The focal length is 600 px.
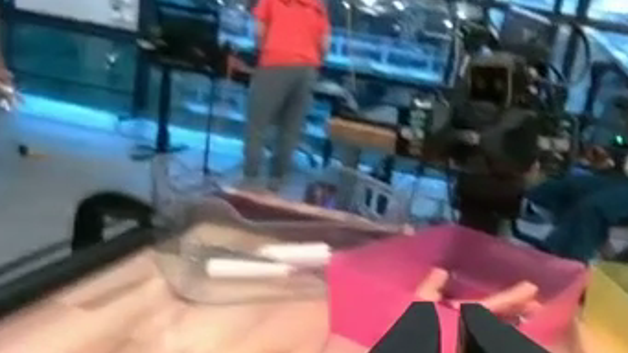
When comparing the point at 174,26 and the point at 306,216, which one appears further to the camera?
the point at 174,26

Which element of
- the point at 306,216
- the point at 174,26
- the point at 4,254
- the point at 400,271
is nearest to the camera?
the point at 400,271

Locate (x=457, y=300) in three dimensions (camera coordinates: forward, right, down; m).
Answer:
(0.647, 0.161, 0.139)

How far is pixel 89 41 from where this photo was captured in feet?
16.543

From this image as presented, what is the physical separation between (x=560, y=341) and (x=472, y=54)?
1.024 feet

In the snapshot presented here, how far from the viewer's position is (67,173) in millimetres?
3886

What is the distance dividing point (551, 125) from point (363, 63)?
4.175 metres

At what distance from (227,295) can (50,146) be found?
424.2cm

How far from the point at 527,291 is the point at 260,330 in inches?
12.23

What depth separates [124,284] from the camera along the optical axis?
0.584 m

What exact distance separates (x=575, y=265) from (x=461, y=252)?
0.138 meters

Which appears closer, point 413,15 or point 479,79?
point 479,79

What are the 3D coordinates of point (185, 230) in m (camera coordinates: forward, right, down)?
(0.729, -0.150, 0.066)

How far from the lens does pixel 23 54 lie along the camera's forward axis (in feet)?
16.947

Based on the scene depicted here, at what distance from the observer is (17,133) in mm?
4619

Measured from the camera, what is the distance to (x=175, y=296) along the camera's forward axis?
0.570 meters

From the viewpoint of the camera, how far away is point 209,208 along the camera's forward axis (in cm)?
81.5

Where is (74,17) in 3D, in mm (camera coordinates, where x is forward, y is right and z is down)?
(5040, -1839, -1228)

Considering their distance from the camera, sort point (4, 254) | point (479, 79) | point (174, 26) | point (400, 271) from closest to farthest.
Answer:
point (479, 79)
point (400, 271)
point (4, 254)
point (174, 26)

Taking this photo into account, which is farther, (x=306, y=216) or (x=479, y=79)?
(x=306, y=216)

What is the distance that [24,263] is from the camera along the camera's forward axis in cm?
257.3

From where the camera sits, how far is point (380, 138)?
2036 mm

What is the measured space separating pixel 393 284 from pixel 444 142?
16.2 centimetres
